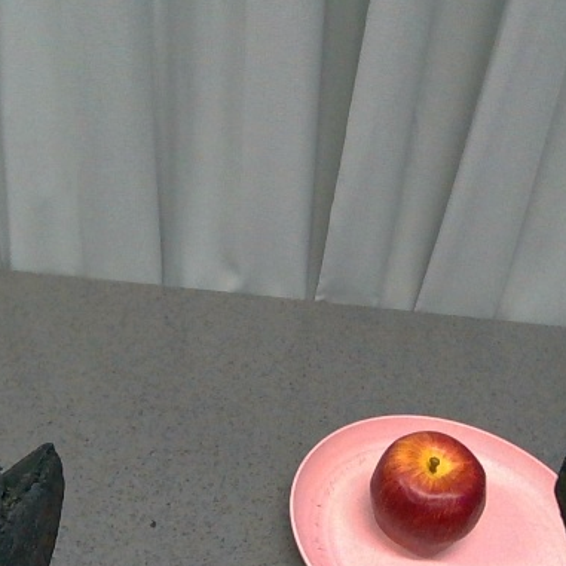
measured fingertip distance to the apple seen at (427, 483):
32 cm
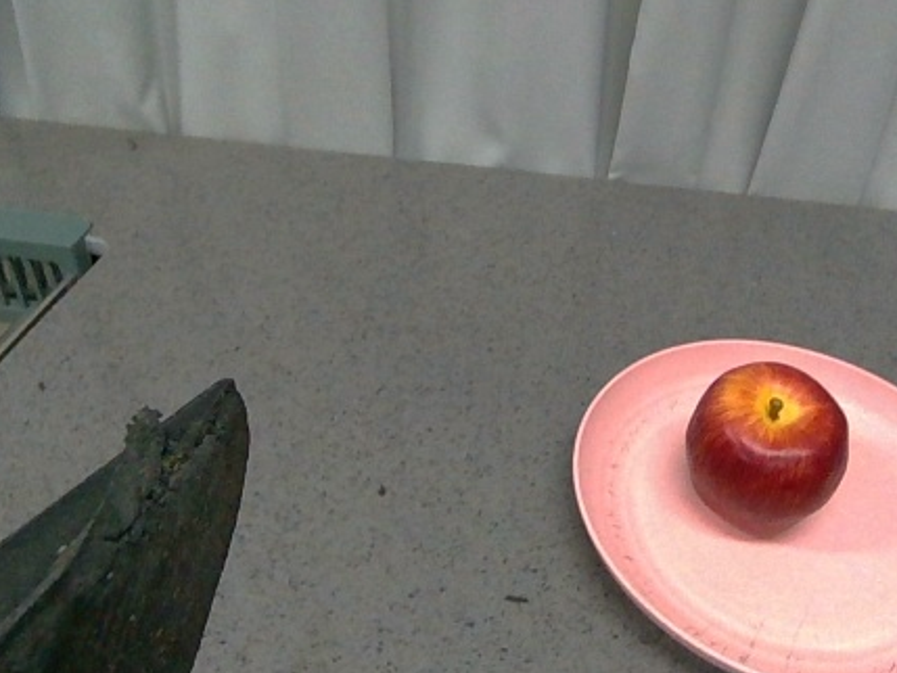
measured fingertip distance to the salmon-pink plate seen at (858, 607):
37 cm
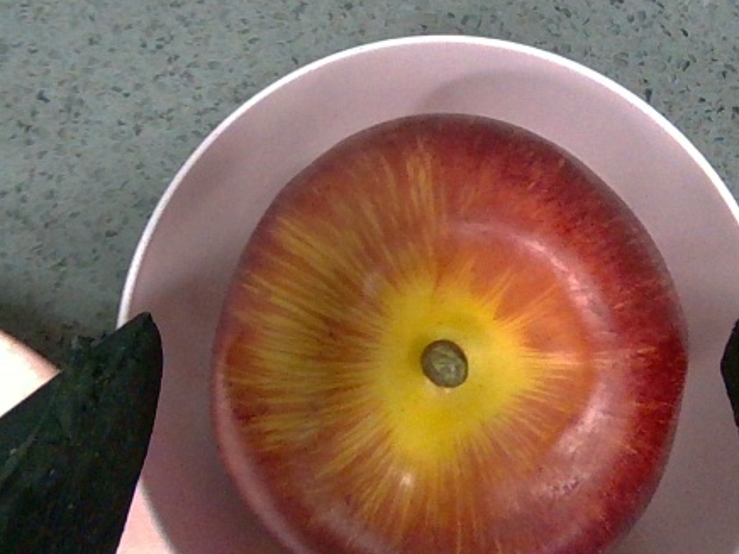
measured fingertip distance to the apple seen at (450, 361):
1 cm
